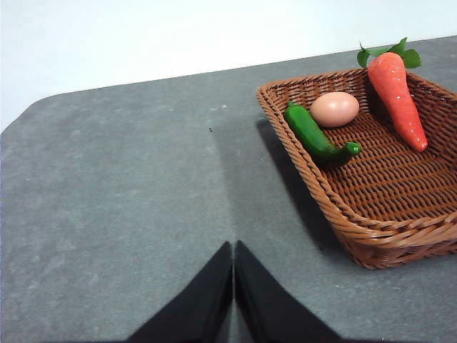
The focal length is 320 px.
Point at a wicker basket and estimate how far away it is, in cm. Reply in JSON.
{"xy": [388, 204], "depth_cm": 30.2}
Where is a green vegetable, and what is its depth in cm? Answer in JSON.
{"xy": [316, 143], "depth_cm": 35.2}
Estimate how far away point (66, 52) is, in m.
0.69
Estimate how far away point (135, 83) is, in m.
0.75
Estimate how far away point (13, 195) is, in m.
0.41
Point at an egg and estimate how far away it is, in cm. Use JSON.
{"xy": [333, 110], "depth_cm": 41.0}
